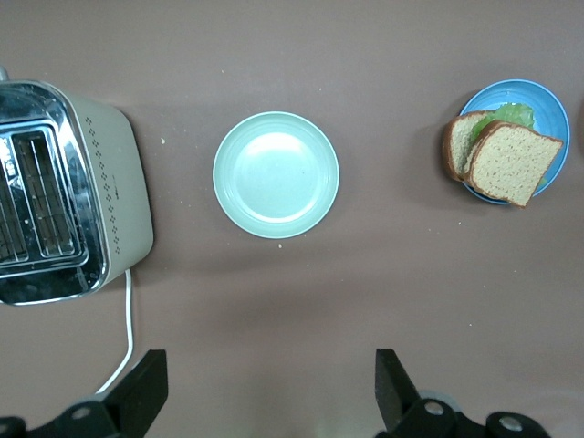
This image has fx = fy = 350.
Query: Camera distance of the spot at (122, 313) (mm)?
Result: I'd estimate 605 millimeters.
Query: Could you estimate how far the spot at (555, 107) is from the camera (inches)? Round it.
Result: Roughly 23 inches from the viewpoint.
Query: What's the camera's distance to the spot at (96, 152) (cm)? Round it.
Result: Around 41 centimeters.
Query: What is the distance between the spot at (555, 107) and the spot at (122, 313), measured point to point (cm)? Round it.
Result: About 80 centimeters apart.
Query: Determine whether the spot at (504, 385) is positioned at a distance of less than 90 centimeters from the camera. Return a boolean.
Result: true
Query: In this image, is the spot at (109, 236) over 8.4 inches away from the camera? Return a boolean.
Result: true
